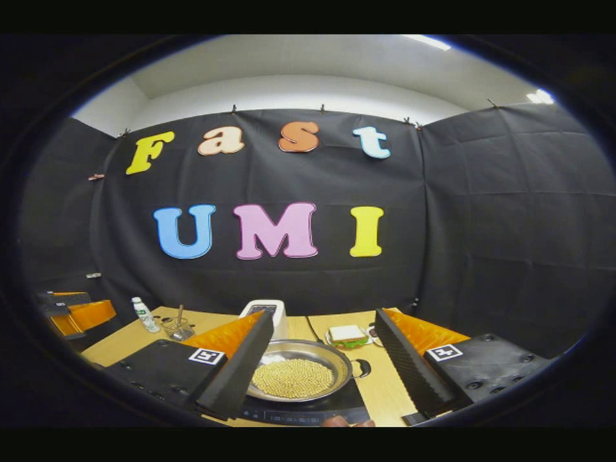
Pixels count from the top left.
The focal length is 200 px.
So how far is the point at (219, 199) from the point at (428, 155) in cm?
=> 106.7 centimetres.
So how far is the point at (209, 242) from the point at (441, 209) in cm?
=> 110.9 centimetres.
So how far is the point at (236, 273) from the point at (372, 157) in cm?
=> 86.8 centimetres.
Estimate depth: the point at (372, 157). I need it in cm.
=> 81.9 centimetres.
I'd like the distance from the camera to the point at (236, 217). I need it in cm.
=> 79.2 centimetres.
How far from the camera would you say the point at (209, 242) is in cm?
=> 78.9 centimetres.
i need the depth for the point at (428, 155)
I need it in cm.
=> 79.6 centimetres.
